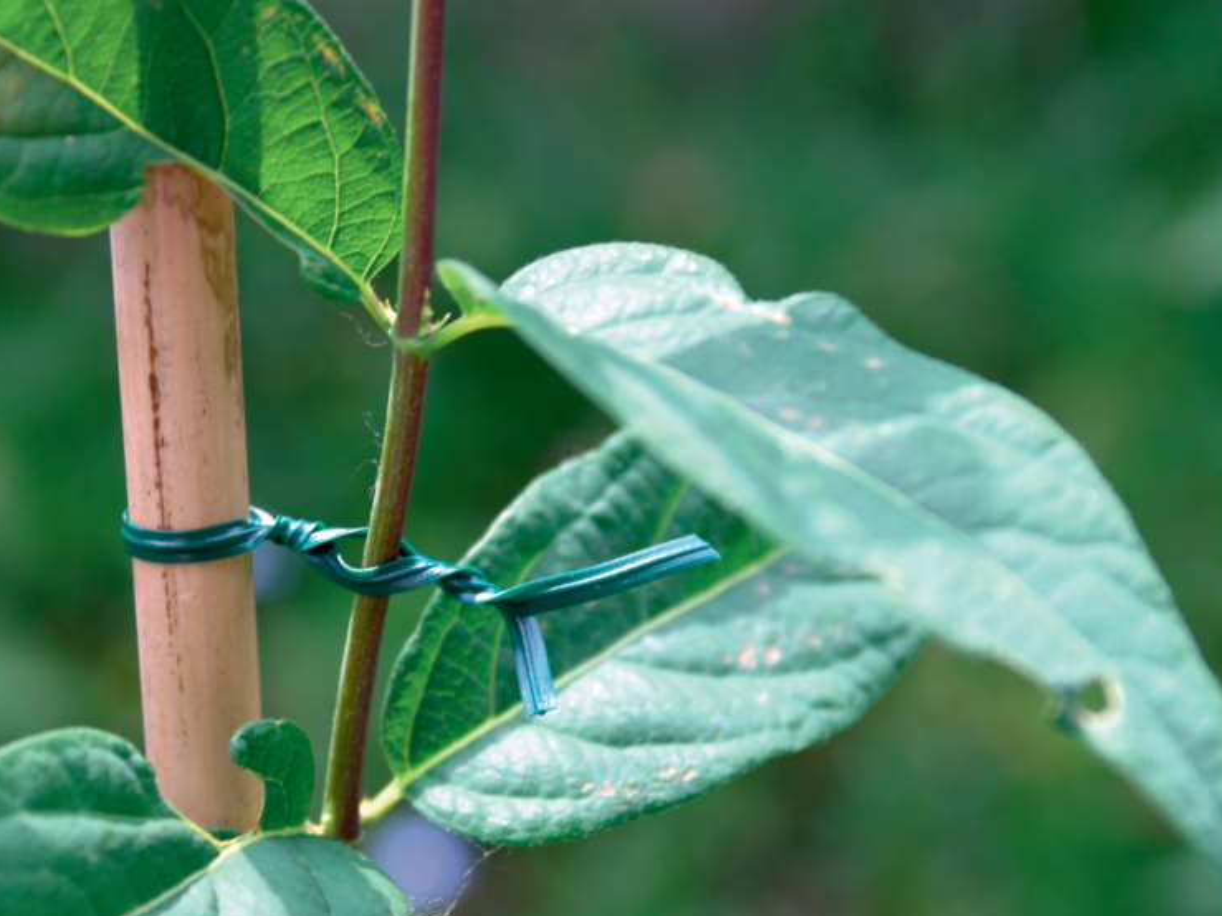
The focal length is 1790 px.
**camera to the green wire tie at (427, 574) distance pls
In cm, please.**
It's 16.2 centimetres away.

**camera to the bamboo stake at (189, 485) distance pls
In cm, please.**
It's 16.4 centimetres away.

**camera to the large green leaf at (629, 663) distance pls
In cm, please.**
It's 17.9 centimetres away.

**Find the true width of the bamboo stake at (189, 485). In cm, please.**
Maybe 1.0 centimetres.

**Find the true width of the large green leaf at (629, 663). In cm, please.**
Approximately 3.5 centimetres.

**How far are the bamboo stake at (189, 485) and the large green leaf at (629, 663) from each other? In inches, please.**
My estimate is 1.9 inches.

